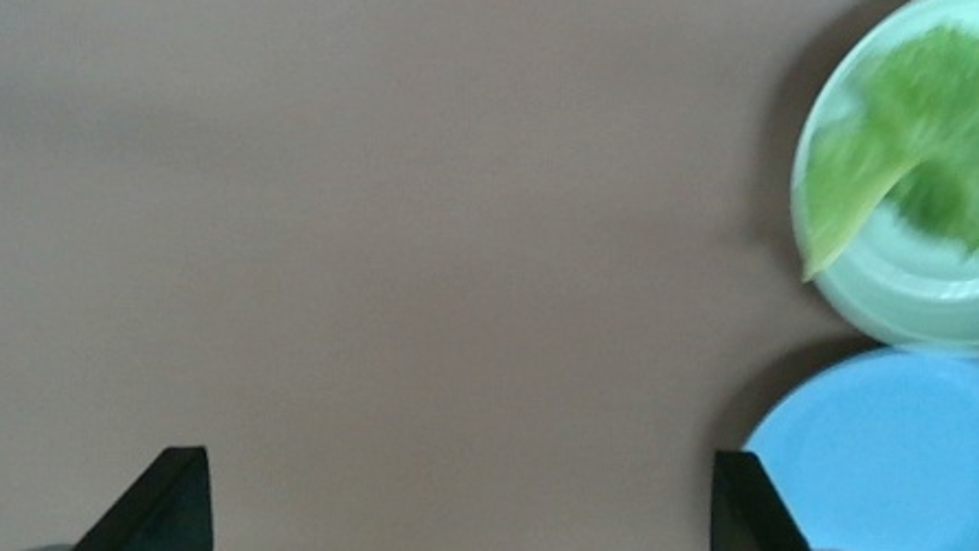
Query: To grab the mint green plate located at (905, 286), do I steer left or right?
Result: right
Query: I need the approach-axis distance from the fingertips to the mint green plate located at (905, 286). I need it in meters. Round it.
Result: 0.30
